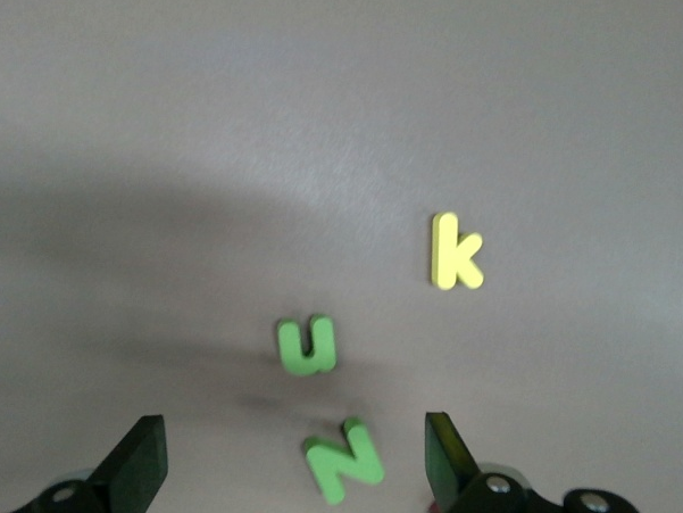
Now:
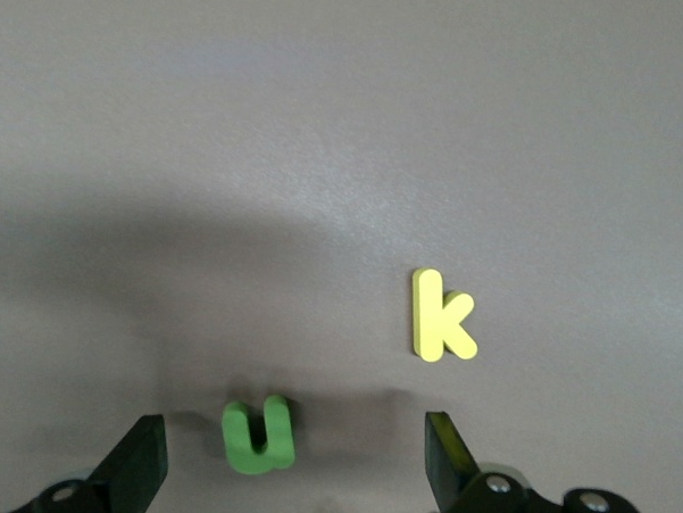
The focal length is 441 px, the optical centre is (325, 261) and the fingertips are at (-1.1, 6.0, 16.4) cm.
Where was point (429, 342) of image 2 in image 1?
[444, 275]
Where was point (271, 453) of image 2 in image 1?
[317, 358]
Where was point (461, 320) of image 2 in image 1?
[472, 255]
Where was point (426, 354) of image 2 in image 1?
[441, 284]
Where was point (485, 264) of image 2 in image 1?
[493, 211]
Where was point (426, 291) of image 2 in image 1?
[444, 233]
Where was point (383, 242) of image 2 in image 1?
[409, 191]
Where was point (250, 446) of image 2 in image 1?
[300, 353]
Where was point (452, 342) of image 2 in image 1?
[463, 274]
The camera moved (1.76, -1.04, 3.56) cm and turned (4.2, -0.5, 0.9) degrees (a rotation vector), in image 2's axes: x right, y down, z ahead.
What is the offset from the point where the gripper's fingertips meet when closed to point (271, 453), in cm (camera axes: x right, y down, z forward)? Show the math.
Same point in image 1: (317, 358)
Lens distortion: small
Corrected for the turn = (317, 358) rotated by (-4.2, 0.5, -0.9) degrees = (323, 393)
Parallax in y = 393 - 453 = -60 px
Pixels from centre = 393 - 261 = 132 px
Depth = (focal length * move down - pixels from centre * move ahead) / parallax = (441 * (-1.04) - 132 * 3.56) / (-60) = (-458.64 - 469.92) / (-60) = -928.56 / (-60) = 15.5 cm
Right of the camera = (x - centre x) * depth / focal length = (271 - 325) * 15.5 / 441 = -1.9 cm
Down from the camera = (y - centre y) * depth / focal length = (453 - 261) * 15.5 / 441 = 6.7 cm
From the fingertips = (right, down, depth) - fingertips = (-1.9, 6.7, 15.5) - (-1.1, 6.0, 16.4) = (-0.8, 0.7, -0.9) cm
If I closed now, would that point be between the fingertips? yes
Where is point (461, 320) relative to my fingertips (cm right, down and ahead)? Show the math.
Same point in image 1: (472, 255)
Lens distortion: small
Corrected for the turn = (472, 255) rotated by (-4.2, 0.5, -0.9) degrees = (477, 285)
Parallax in y = 285 - 320 = -35 px
Pixels from centre = 285 - 261 = 24 px
Depth = (focal length * move down - pixels from centre * move ahead) / parallax = (441 * (-1.04) - 24 * 3.56) / (-35) = (-458.64 - 85.44) / (-35) = -544.08 / (-35) = 15.5 cm
Right of the camera = (x - centre x) * depth / focal length = (461 - 325) * 15.5 / 441 = 4.8 cm
Down from the camera = (y - centre y) * depth / focal length = (320 - 261) * 15.5 / 441 = 2.1 cm
From the fingertips = (right, down, depth) - fingertips = (4.8, 2.1, 15.5) - (-1.1, 6.0, 16.4) = (5.9, -3.9, -0.9) cm
If I closed now, would that point be between the fingertips? no
